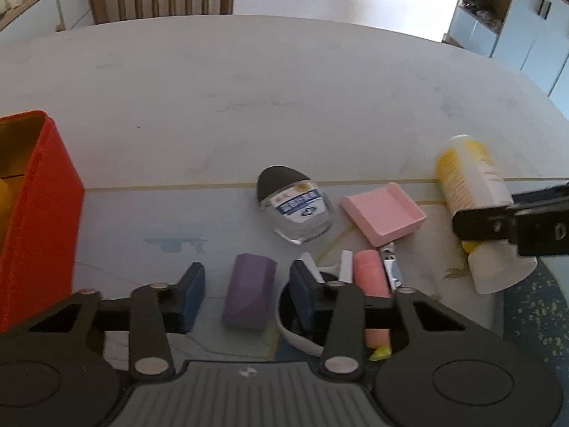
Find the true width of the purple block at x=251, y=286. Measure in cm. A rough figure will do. 2 cm
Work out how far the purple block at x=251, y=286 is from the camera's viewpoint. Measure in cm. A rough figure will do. 15 cm
